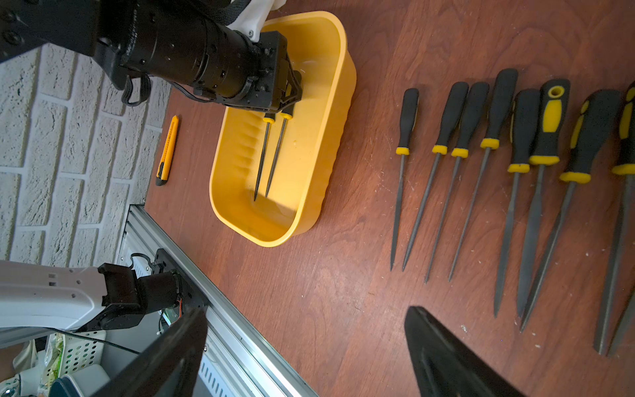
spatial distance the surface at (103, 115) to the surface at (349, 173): 23.7 inches
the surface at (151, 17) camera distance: 5.9 inches
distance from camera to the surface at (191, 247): 17.5 inches
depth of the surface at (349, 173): 10.5 inches
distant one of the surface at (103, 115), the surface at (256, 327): the surface at (103, 115)
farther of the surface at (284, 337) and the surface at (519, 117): the surface at (284, 337)
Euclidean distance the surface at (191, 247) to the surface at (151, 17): 15.1 inches
